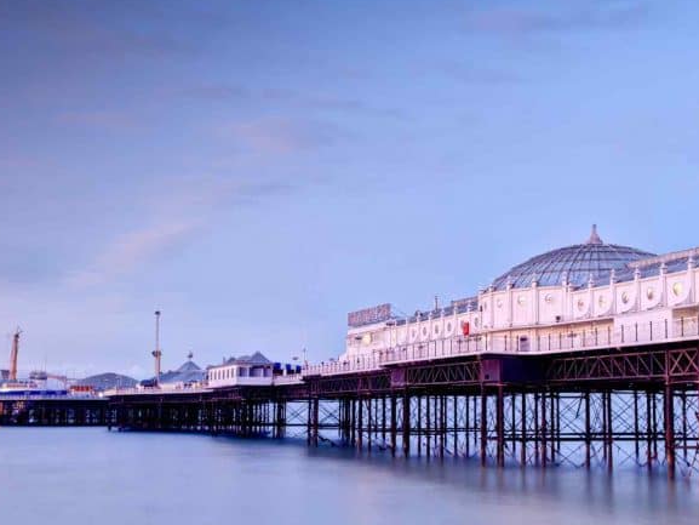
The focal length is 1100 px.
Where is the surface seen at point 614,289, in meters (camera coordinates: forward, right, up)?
(65.31, 16.00, -1.62)

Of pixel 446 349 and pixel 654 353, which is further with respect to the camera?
pixel 446 349

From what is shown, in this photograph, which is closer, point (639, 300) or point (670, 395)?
point (670, 395)

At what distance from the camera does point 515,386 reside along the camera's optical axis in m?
62.8

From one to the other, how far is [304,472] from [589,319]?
19.6 meters

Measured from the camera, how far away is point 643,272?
64.4 metres

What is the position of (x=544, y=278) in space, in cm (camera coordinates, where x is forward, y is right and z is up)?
(7789, 1396, -114)

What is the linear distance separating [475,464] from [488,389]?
5776mm

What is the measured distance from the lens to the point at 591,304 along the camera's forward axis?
67.8m

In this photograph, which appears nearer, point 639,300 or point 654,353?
point 654,353

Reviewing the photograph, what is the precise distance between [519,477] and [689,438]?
1183 cm

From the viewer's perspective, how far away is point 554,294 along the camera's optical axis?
7253 centimetres

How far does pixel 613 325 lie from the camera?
63367mm

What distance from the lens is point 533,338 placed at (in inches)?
2581

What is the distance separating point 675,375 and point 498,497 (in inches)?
383

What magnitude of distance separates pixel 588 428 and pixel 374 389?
16.6m

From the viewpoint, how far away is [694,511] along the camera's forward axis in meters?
39.1

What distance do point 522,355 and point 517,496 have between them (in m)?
13.8

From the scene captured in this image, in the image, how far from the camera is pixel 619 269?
2841 inches

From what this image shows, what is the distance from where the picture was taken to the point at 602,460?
248 ft

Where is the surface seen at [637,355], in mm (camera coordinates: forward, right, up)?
(50615, 13489, -4378)
